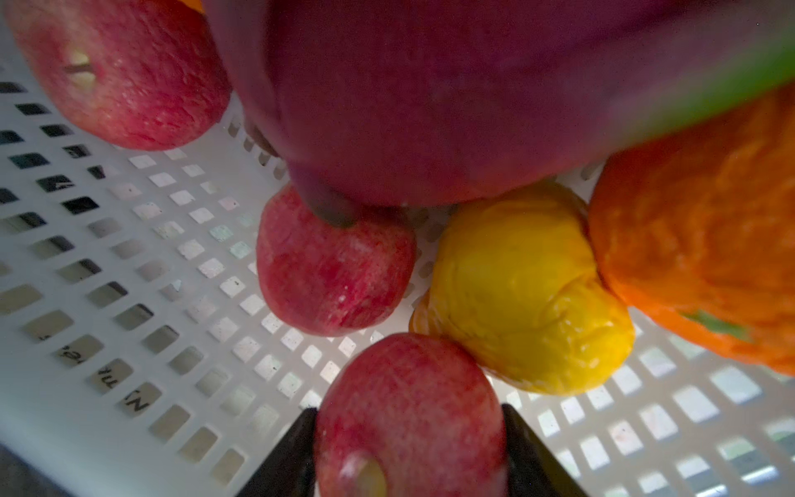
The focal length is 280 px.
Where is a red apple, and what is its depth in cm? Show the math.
Pixel: (335, 275)
Endpoints: (256, 248), (407, 285)
Apparent size = √((407 − 256)² + (285 − 248)²) = 155 px
True size ≈ 5.1 cm
Depth = focal length × true size / apparent size = 280 × 5.1 / 155 = 9.2 cm
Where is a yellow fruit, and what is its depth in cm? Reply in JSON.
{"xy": [517, 299], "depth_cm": 7.1}
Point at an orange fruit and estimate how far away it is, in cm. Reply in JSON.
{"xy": [691, 218], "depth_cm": 4.6}
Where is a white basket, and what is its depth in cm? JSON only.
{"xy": [172, 425], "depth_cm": 8.1}
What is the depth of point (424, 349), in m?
0.08
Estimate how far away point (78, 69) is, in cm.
8.7
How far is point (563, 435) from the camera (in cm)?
10.2
